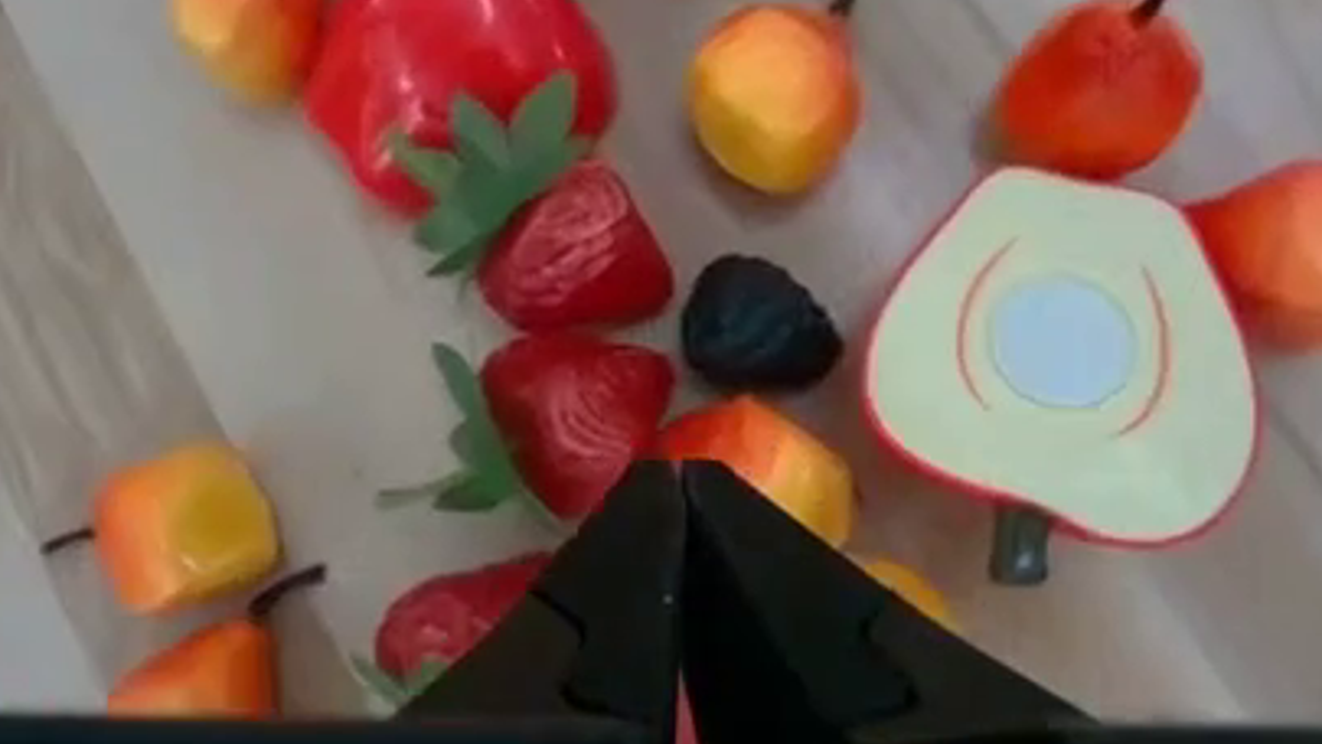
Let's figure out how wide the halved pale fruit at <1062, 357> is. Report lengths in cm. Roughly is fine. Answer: My estimate is 5 centimetres.
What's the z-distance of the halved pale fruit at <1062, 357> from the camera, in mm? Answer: 158 millimetres.
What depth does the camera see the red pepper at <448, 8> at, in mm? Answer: Its depth is about 186 millimetres.
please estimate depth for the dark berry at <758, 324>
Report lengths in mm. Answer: 174 millimetres from the camera.
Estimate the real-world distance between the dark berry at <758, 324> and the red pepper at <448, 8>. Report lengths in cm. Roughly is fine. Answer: Roughly 8 centimetres.
